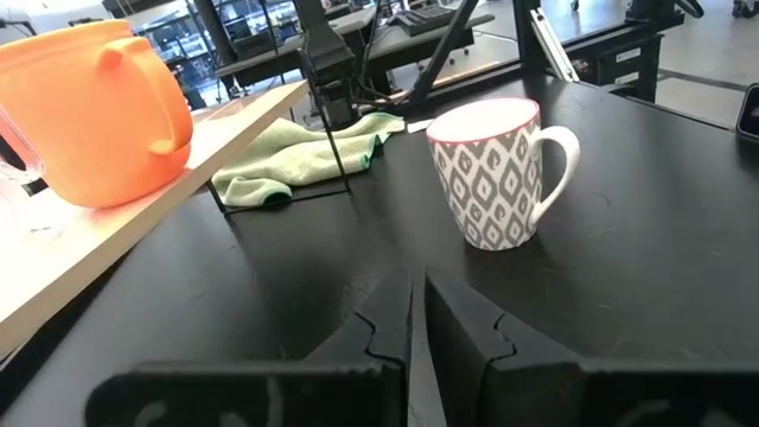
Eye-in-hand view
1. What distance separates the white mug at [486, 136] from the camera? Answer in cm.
26.1
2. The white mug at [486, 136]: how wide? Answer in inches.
4.0
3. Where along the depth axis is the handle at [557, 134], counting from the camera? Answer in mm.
259
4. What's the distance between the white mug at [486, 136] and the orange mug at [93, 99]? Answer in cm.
22.9
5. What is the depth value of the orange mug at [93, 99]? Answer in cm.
19.5
